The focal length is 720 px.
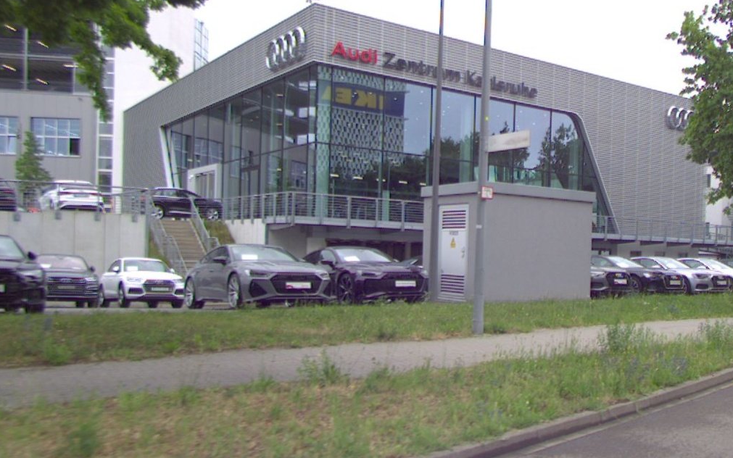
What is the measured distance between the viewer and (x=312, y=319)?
11792mm

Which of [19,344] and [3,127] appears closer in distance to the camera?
[19,344]

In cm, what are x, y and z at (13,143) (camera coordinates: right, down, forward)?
(-2431, -563, 5380)

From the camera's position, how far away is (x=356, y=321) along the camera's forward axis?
11800mm

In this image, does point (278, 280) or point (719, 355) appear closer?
point (719, 355)

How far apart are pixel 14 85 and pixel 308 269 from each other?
69.5 m

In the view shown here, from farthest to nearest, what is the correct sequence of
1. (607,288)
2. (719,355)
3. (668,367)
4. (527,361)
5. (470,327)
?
(607,288) > (470,327) > (719,355) > (527,361) > (668,367)

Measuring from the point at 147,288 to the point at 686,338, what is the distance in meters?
17.3

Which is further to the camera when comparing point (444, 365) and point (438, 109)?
point (438, 109)

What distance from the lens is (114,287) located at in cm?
2417

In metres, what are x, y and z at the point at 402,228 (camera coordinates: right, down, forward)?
(1.82, 0.00, 34.57)

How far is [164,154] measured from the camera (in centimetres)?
5180

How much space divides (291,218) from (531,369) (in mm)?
22443

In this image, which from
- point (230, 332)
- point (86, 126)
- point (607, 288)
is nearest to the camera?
point (230, 332)

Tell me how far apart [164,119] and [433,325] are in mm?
43838

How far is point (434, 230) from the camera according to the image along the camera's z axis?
18.0m

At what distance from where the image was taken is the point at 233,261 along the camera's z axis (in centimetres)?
1517

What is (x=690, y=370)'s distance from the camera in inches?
319

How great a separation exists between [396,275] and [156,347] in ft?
23.7

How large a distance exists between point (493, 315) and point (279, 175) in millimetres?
43962

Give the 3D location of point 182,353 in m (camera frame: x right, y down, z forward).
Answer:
(-2.24, 1.49, 9.19)

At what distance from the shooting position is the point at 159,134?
52.5m

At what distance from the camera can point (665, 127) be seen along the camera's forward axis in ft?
146
